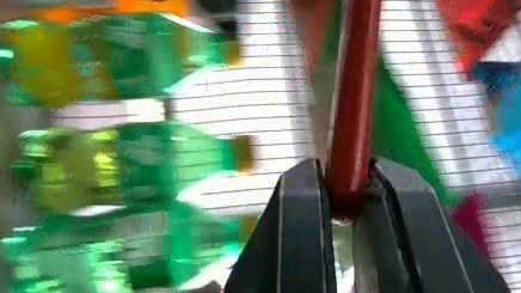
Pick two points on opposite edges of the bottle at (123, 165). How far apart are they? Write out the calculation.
True span ≈ 15.8 cm
Edge pixels: (18, 172), (252, 158)
Span in the image = √((252 - 18)² + (172 - 158)²) = 234 px
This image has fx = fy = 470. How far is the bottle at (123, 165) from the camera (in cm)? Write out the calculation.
Distance from the camera = focal length · true span / span in the image = 470 · 15.8 / 234 = 31.7 cm
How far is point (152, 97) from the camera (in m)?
0.32
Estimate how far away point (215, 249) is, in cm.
30.1
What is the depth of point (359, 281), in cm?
7.6
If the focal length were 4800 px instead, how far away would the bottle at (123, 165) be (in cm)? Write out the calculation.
Distance from the camera = focal length · true span / span in the image = 4800 · 15.8 / 234 = 324.1 cm
